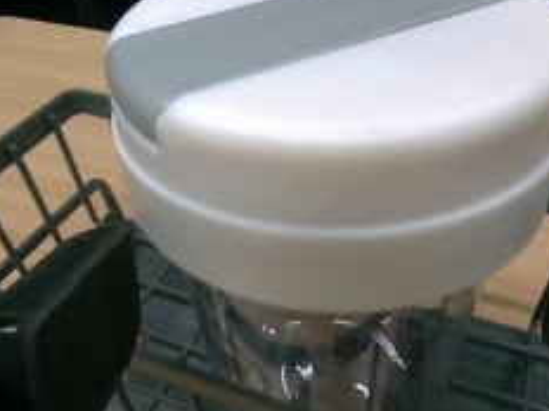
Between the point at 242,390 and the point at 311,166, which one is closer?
the point at 311,166

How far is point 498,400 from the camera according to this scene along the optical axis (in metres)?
0.175

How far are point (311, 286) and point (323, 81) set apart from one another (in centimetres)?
3.1

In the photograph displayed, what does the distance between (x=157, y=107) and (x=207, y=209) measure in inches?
0.64

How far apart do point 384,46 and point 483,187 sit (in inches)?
1.14

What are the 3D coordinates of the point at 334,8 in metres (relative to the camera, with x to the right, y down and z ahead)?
(0.011, -0.037, 0.097)

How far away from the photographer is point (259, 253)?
0.077 meters

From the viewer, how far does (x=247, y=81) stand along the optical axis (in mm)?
78

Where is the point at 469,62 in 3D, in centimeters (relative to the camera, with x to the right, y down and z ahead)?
(3.0, -2.2, 7.9)

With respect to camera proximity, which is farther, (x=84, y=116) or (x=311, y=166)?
(x=84, y=116)

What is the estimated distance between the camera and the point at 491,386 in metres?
0.180

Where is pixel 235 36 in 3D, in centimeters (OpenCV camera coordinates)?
(-0.7, -2.9, 9.0)

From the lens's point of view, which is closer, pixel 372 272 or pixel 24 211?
pixel 372 272

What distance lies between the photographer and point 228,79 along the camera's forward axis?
0.079 meters

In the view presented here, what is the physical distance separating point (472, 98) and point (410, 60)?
0.045ft

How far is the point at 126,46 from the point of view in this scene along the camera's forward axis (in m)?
0.090

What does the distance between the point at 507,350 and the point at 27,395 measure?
0.581 feet

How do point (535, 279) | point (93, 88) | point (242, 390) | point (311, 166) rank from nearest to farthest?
point (311, 166) < point (242, 390) < point (535, 279) < point (93, 88)

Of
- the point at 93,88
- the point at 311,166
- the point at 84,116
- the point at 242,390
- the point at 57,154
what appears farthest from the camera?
the point at 93,88

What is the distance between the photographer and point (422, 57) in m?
0.081

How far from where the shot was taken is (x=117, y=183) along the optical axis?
0.324 metres

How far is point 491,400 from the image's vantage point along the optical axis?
0.175 meters

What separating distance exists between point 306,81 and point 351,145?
0.62 inches
